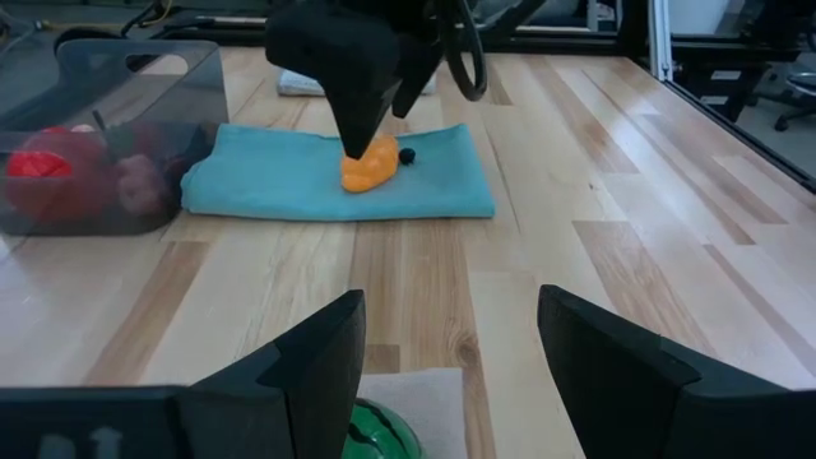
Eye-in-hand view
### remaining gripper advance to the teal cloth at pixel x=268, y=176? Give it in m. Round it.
0.23 m.

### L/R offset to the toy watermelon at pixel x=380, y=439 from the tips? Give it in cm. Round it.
Left by 2 cm.

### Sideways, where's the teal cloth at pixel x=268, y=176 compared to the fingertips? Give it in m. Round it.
Left by 0.13 m.

